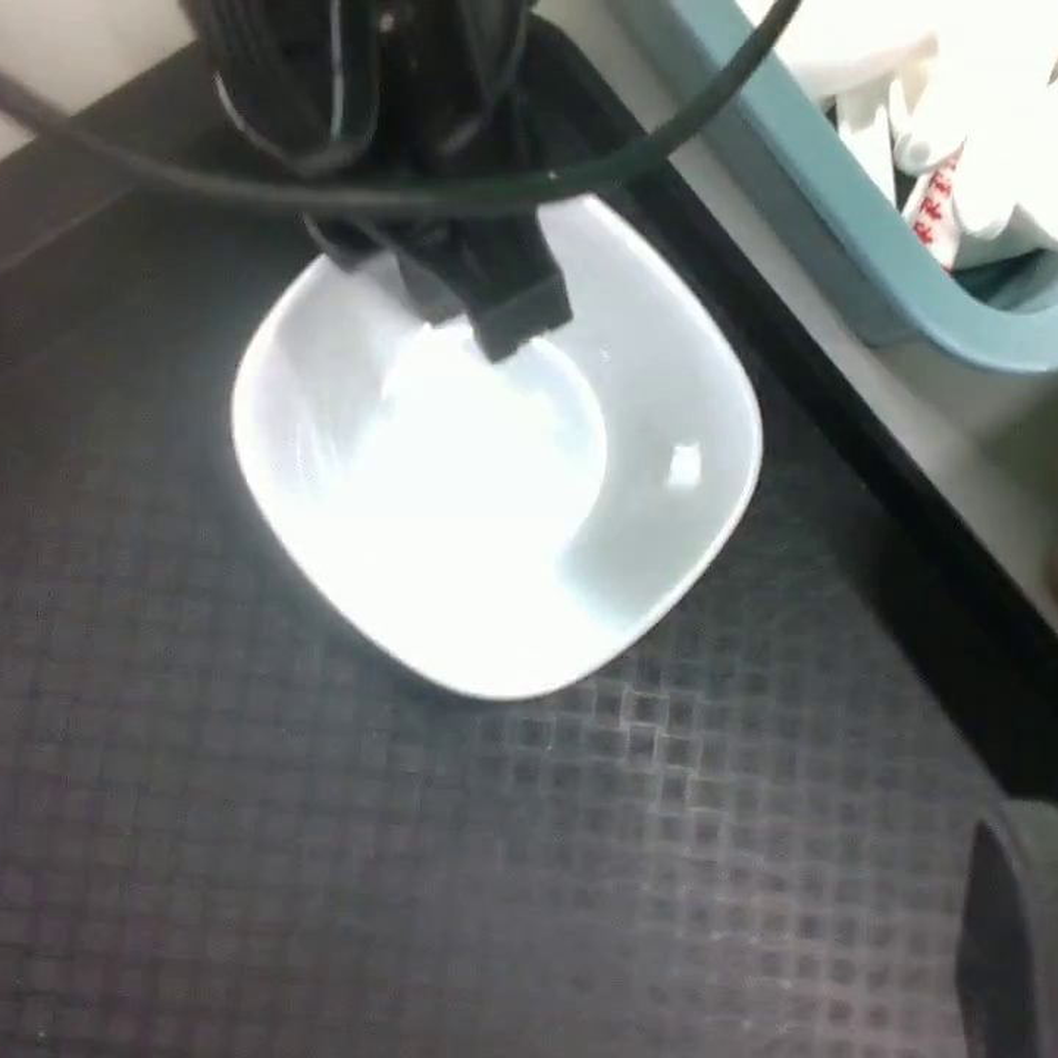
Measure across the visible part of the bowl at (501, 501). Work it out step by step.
Actual span ~ 12.4 cm
Edges: (324, 594), (670, 267)
Apparent span = sqrt((670 - 324)**2 + (594 - 267)**2) = 476 px
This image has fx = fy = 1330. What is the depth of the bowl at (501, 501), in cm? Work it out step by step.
Distance = focal length * actual span / apparent span = 1330 * 12.4 / 476 = 34.6 cm
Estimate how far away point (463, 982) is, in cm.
33.3
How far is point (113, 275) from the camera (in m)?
0.356
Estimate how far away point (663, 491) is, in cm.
34.6
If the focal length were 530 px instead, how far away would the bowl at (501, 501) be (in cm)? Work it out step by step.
Distance = focal length * actual span / apparent span = 530 * 12.4 / 476 = 13.8 cm
